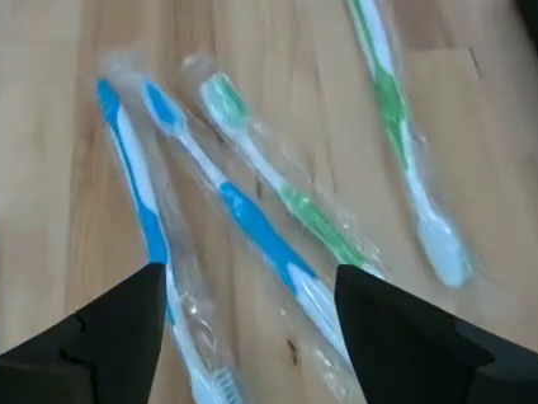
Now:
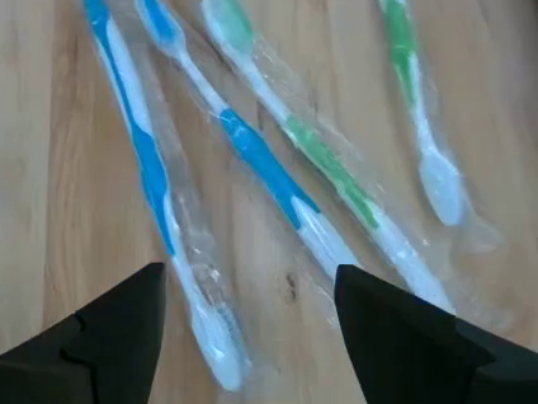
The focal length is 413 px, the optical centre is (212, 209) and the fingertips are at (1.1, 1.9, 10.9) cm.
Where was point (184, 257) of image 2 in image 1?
[184, 326]
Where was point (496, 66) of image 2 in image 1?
[493, 124]
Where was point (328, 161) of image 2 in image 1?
[322, 227]
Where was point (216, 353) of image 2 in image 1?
out of view
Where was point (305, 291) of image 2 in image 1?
[305, 355]
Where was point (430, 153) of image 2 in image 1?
[426, 213]
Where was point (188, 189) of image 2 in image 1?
[190, 260]
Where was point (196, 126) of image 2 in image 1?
[197, 200]
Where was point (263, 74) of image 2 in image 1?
[259, 148]
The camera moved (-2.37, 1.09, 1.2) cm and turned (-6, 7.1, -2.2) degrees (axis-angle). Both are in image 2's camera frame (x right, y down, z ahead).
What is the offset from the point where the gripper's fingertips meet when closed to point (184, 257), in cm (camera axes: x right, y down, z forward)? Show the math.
In image 1: (184, 326)
Lens distortion: small
Without the rotation = (184, 326) rotated by (6, -7.1, 2.2) degrees = (129, 280)
Shift in x = 129 − 184 = -55 px
Pixels from centre = 129 − 212 = -83 px
Depth = (focal length × move right − pixels from centre × move ahead) / shift = (413 × (-2.37) − (-83) × 1.2) / (-55) = (-978.81 − (-99.6)) / (-55) = -879.21 / (-55) = 16.0 cm
Right of the camera = (x − centre x) × depth / focal length = (184 − 212) × 16.0 / 413 = -1.1 cm
Down from the camera = (y − centre y) × depth / focal length = (257 − 209) × 16.0 / 413 = 1.9 cm
Offset = (right, down, depth) − fingertips = (-1.1, 1.9, 16.0) − (1.1, 1.9, 10.9) = (-2.2, 0.0, 5.1) cm
Is that point where the fingertips would close? no
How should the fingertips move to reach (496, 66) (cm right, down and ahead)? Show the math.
In image 1: (493, 124)
Lens distortion: small
Without the rotation = (493, 124) rotated by (6, -7.1, 2.2) degrees = (433, 95)
Shift in x = 433 − 496 = -63 px
Pixels from centre = 433 − 212 = 221 px
Depth = (focal length × move right − pixels from centre × move ahead) / shift = (413 × (-2.37) − 221 × 1.2) / (-63) = (-978.81 − 265.2) / (-63) = -1244.01 / (-63) = 19.7 cm
Right of the camera ≈ 13.8 cm
Down from the camera ≈ -6.9 cm
Offset = (right, down, depth) − fingertips = (13.8, -6.9, 19.7) − (1.1, 1.9, 10.9) = (12.7, -8.8, 8.8) cm
Is that point where the fingertips would close? no
